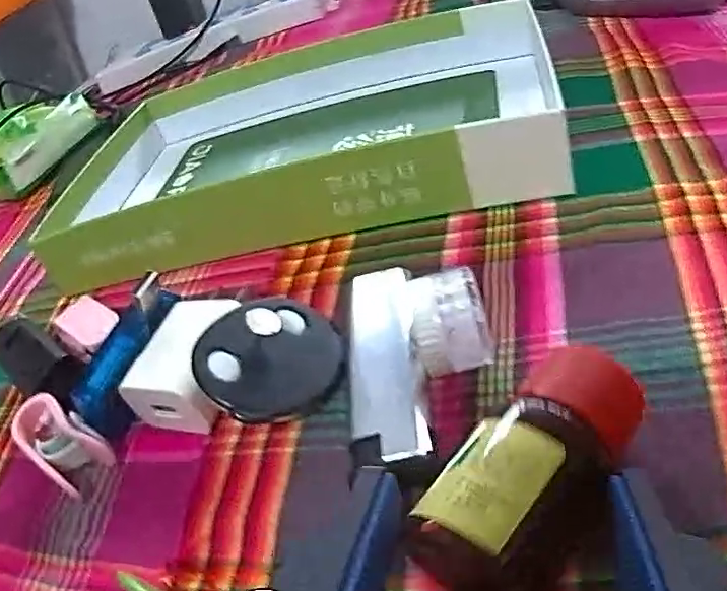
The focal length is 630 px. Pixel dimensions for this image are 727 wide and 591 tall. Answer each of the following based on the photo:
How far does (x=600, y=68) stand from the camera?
0.952ft

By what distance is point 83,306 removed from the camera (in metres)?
0.229

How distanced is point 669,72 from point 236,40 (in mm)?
412

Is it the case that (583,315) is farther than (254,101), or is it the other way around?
(254,101)

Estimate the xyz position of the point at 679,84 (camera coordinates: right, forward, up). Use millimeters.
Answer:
(145, 257, 103)

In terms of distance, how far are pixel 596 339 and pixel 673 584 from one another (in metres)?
0.100

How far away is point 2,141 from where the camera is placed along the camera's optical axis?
0.442 meters

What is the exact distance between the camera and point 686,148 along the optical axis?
21.7 cm

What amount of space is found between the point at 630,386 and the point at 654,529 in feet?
0.142

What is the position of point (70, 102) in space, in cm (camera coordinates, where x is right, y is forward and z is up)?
(-23.4, 43.4, 14.8)

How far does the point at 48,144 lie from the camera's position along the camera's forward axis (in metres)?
0.424

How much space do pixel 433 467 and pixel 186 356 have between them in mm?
86

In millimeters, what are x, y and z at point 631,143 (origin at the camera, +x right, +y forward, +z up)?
(106, 231, 63)

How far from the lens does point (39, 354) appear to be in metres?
0.221

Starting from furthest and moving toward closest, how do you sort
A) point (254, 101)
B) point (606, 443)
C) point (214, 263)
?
point (254, 101) → point (214, 263) → point (606, 443)

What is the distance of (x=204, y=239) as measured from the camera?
0.824 feet

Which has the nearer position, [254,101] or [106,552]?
[106,552]

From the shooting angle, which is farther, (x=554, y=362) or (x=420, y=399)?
(x=420, y=399)

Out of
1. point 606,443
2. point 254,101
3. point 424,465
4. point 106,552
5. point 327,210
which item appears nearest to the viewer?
point 606,443

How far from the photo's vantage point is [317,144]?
31.0 cm

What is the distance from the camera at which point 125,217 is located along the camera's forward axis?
9.73 inches

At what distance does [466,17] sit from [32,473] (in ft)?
0.977

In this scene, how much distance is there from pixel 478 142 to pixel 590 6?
20.7 centimetres
